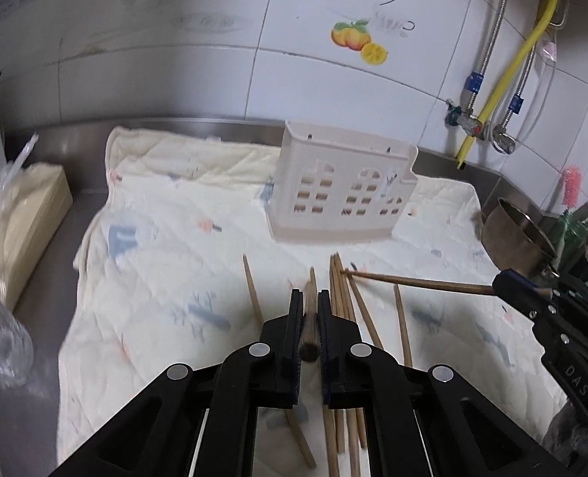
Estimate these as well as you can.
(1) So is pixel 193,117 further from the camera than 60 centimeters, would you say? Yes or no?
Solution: no
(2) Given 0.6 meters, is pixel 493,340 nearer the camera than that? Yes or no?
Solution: yes
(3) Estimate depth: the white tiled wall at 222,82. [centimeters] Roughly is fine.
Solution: 33 centimeters
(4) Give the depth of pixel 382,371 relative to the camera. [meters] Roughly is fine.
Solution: 0.06 meters
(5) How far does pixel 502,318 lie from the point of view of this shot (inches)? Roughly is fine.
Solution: 12 inches
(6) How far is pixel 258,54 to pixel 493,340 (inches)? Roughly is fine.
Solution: 21 inches
